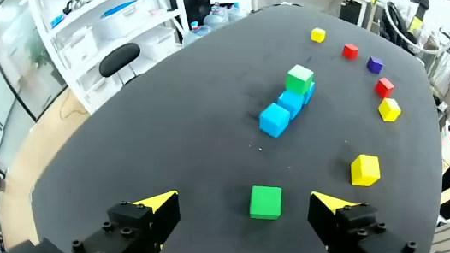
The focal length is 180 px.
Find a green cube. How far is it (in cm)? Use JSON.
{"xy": [264, 197], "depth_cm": 17.2}
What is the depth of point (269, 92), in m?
0.30
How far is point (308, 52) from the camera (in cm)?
39.0
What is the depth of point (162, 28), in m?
1.45
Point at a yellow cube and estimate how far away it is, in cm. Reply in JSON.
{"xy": [365, 167], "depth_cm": 18.0}
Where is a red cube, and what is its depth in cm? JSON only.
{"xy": [384, 86], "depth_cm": 27.4}
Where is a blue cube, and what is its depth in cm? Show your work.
Pixel: (274, 116)
Edge pixels: (266, 131), (281, 108)
Size in the image = sqrt((281 - 266)^2 + (131 - 108)^2) = 27 px
Actual size ≈ 3.8 cm
Depth = focal length * actual size / size in the image = 180 * 3.8 / 27 = 25.3 cm
